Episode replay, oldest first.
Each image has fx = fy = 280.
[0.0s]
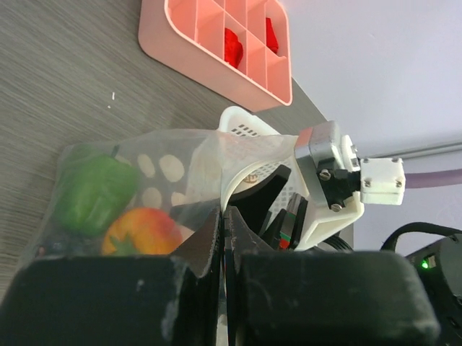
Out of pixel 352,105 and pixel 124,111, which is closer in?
Looks like pixel 124,111.
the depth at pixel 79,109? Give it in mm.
Somewhere near 334 millimeters.
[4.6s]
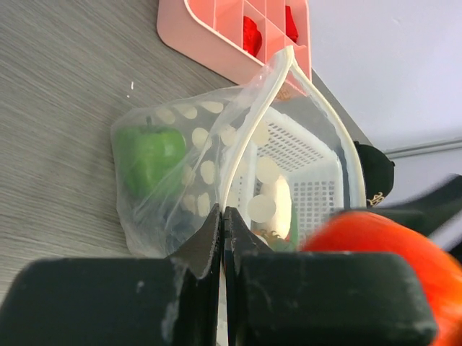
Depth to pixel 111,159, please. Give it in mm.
Close to 338 millimeters.
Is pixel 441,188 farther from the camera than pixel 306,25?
nope
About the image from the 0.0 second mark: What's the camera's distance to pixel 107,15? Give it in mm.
Pixel 107,15 sits about 381 millimeters away.
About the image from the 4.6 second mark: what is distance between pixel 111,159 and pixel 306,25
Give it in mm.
approx 481 millimeters
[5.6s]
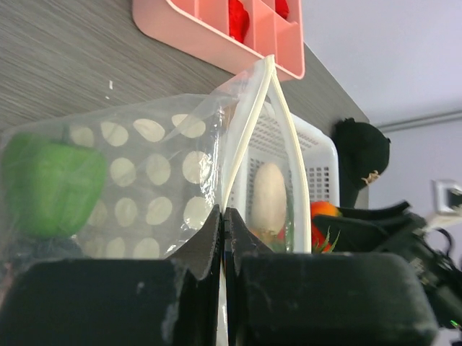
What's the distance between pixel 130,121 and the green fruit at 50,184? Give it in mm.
~122 millimeters
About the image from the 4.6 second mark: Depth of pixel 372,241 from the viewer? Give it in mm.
About 112 millimeters.
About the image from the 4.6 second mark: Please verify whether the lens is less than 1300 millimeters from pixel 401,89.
yep
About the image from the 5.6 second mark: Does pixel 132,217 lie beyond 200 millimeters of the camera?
yep
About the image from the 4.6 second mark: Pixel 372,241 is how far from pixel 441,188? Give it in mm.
Straight line: 130 millimeters.
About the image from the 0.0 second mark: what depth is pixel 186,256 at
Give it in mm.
Pixel 186,256 sits about 80 millimeters away.
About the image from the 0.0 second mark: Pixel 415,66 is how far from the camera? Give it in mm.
The depth is 685 millimeters.
